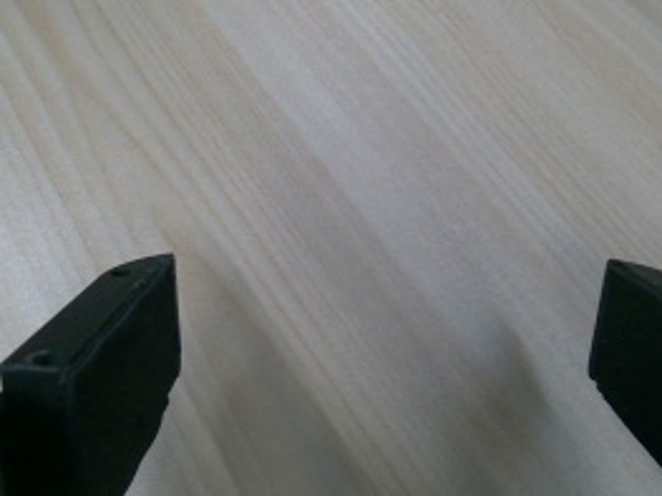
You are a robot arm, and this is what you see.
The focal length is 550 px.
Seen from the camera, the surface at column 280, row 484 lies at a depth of 4 inches.
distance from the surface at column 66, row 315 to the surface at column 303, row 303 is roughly 2 inches
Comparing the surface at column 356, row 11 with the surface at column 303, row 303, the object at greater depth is the surface at column 356, row 11.
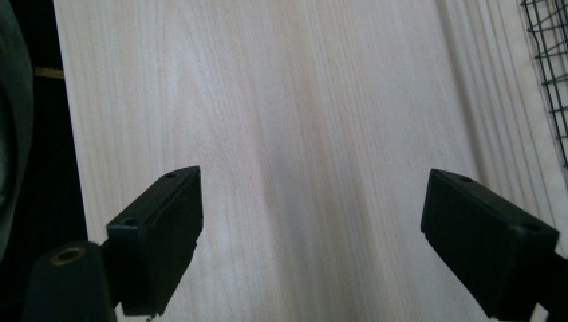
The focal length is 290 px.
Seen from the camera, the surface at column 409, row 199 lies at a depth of 6 inches.
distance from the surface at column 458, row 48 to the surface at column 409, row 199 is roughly 3 inches
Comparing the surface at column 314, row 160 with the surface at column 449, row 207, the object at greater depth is the surface at column 314, row 160.
